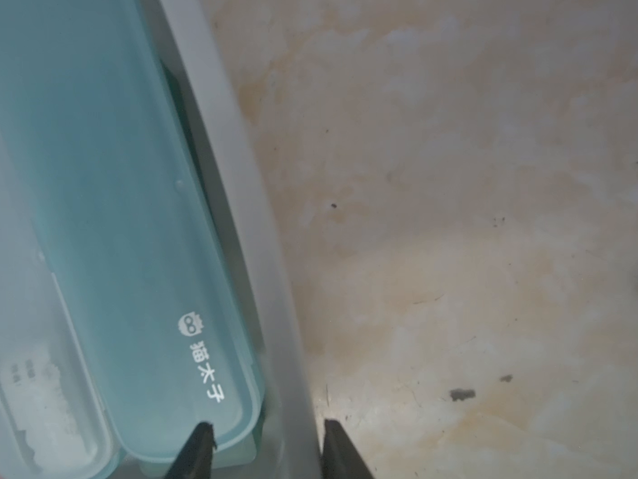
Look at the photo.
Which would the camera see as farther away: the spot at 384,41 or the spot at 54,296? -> The spot at 384,41 sits farther back.
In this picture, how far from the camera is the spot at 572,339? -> I'd say 174 millimetres.
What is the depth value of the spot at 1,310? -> About 126 millimetres from the camera.
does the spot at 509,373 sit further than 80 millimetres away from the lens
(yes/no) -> yes
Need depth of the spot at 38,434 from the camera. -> Somewhere near 133 millimetres.
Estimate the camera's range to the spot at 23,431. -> The camera is 133 millimetres from the spot at 23,431.
